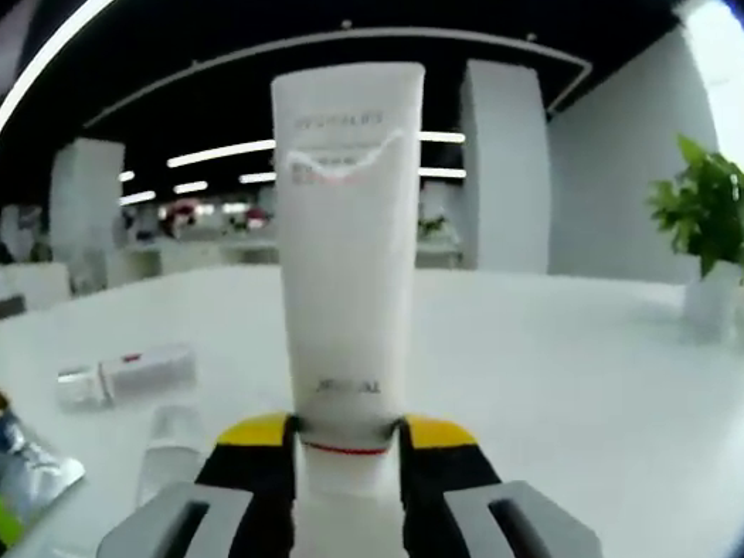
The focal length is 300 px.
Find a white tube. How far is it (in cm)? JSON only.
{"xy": [347, 121], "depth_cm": 9.0}
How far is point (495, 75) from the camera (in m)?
2.03
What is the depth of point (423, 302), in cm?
50.0
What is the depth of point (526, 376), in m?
0.23
